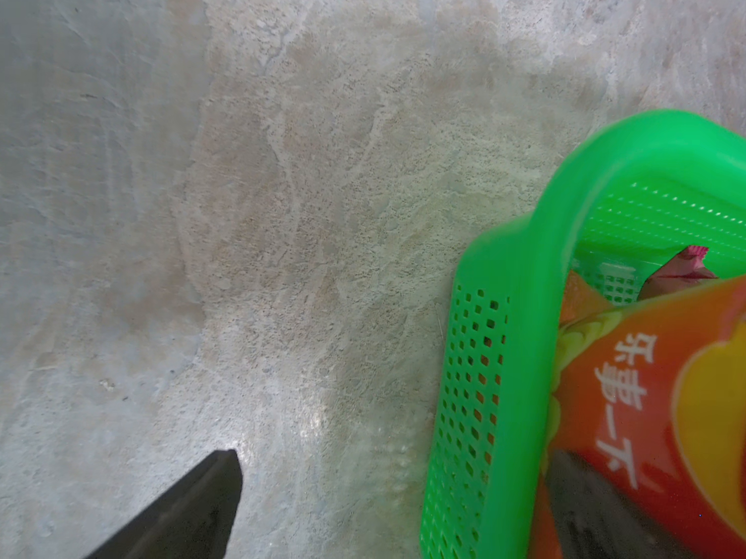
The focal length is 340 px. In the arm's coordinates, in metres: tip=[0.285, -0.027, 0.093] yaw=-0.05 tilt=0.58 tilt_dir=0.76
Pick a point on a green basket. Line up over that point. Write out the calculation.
Green basket: pixel (663, 183)
Spot straight below the gripper: (328, 368)
Error right in the image: about 0.126 m
Error up in the image: about 0.081 m
Image right, in the arm's axes = (cos(yaw), sin(yaw)) = (cos(-0.05), sin(-0.05)) = (0.999, -0.050)
Image up, in the arm's axes = (-sin(yaw), cos(yaw)) = (0.050, 0.999)
Move = error right * image right + error up * image up = 0.126 * (0.999, -0.050) + 0.081 * (0.050, 0.999) = (0.130, 0.075) m
Target = tip + move = (0.285, -0.027) + (0.130, 0.075) = (0.415, 0.048) m
Distance to move = sqrt(0.130^2 + 0.075^2) = 0.150 m
Already lined up (within 0.02 m)? 0.150 >= 0.02, so no
